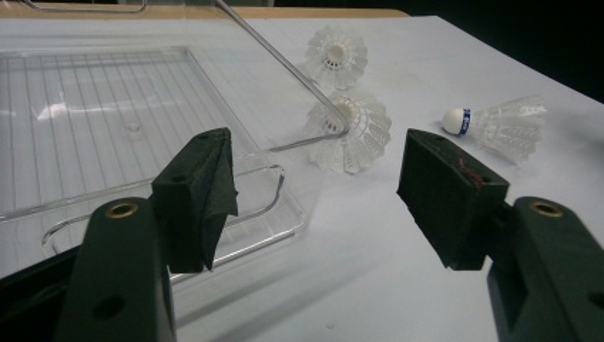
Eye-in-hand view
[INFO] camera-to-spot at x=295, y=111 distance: 7.0 inches
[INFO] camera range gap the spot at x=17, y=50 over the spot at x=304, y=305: 4.0 inches
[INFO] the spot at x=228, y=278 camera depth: 6.3 inches
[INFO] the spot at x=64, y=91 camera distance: 9.3 inches
